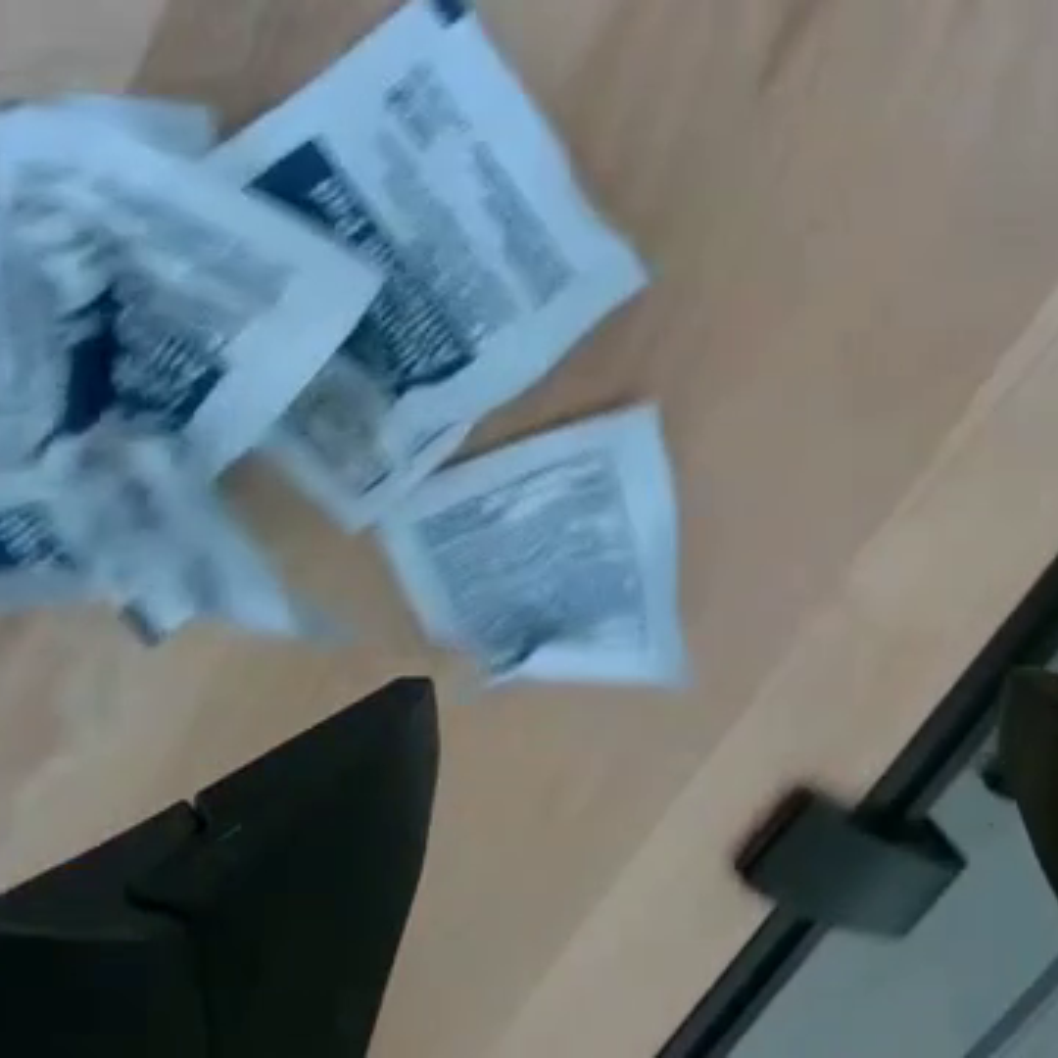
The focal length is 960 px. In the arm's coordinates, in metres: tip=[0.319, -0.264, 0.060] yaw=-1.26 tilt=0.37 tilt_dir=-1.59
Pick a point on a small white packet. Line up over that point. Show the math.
Small white packet: pixel (530, 542)
Spot straight below the gripper: (578, 522)
Offset right in the picture ≈ -0.007 m
Offset up in the picture ≈ -0.003 m
Picture right, in the arm's axes = (cos(yaw), sin(yaw)) = (cos(-1.26), sin(-1.26)) = (0.306, -0.952)
Picture up, in the arm's axes = (-sin(yaw), cos(yaw)) = (0.952, 0.306)
Move = offset right · picture right + offset up · picture up = -0.007 · (0.306, -0.952) + (-0.003) · (0.952, 0.306) = (-0.005, 0.006) m
Target = tip + move = (0.319, -0.264) + (-0.005, 0.006) = (0.314, -0.258) m
Distance to move = √((-0.005)² + 0.006²) = 0.008 m
Lined up before moving (within 0.02 m)? 0.008 < 0.02, so yes
